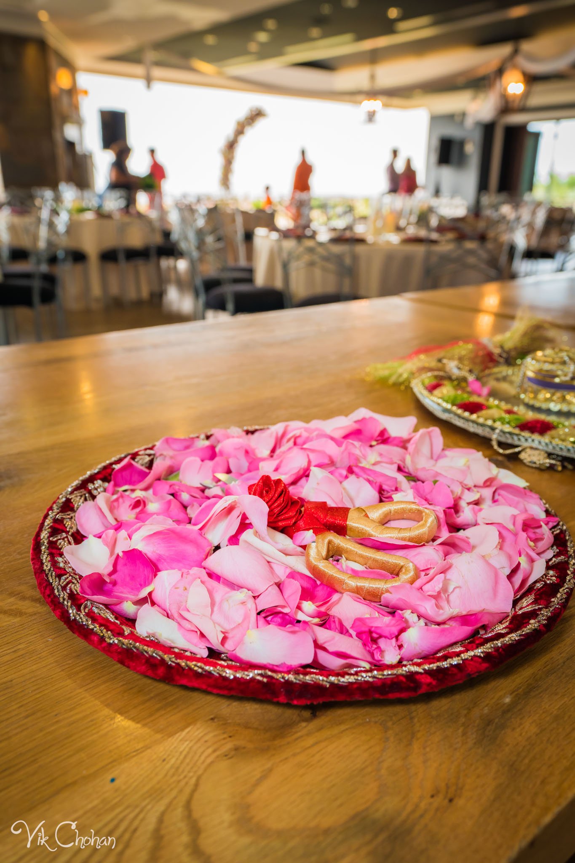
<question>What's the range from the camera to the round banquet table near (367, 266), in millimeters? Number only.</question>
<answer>4946</answer>
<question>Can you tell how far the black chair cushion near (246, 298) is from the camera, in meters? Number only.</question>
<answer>4.506</answer>
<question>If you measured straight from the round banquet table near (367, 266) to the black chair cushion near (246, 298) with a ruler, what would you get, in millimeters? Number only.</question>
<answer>874</answer>
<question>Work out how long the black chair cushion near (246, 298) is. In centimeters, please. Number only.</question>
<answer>43.3</answer>
